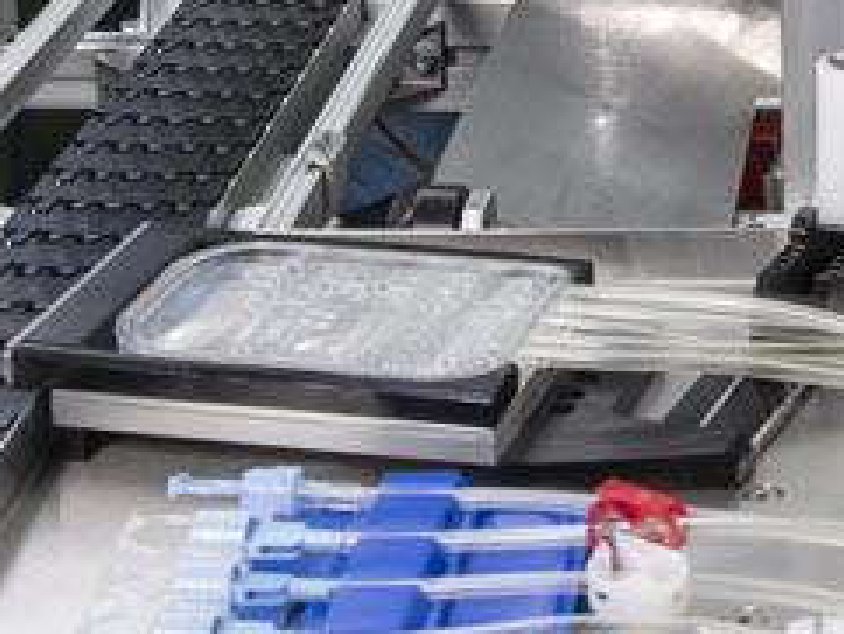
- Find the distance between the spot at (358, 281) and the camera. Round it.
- Approximately 1.6m
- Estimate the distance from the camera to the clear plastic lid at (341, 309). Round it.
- Approximately 1.5m
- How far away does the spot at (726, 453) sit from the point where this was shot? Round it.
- Approximately 1.5m
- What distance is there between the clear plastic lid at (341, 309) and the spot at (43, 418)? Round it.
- Approximately 0.1m
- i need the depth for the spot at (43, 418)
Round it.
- Approximately 1.5m
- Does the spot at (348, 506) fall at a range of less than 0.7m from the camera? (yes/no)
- No
